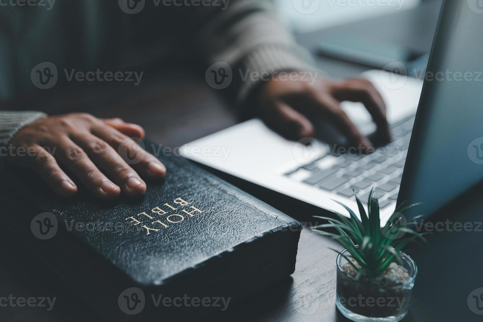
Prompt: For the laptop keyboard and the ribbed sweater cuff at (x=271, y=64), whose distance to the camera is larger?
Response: ribbed sweater cuff

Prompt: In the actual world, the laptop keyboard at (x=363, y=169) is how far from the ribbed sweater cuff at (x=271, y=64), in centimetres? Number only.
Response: 23.9

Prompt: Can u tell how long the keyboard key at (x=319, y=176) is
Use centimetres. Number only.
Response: 3.1

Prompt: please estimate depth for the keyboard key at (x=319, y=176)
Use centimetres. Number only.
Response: 64.7

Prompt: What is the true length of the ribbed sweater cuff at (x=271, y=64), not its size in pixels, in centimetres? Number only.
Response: 9.0

